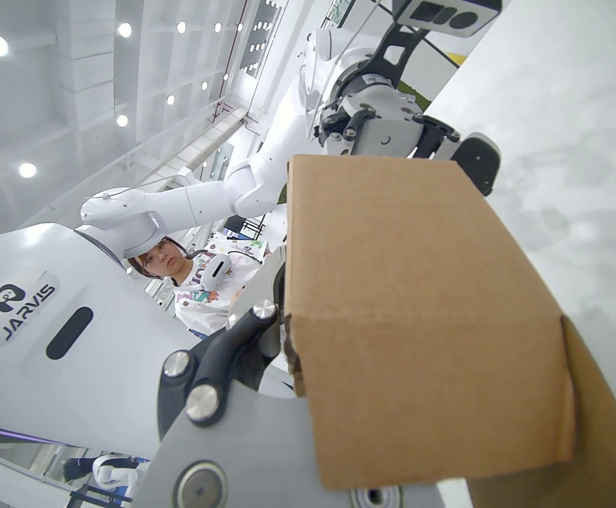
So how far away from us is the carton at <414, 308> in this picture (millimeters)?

59 mm

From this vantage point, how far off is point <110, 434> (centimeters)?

28.9 cm

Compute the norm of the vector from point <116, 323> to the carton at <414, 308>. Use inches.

16.2 in

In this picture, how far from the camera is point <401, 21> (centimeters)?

15.1 cm

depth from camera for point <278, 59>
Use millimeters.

5845 mm

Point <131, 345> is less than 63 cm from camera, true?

Yes

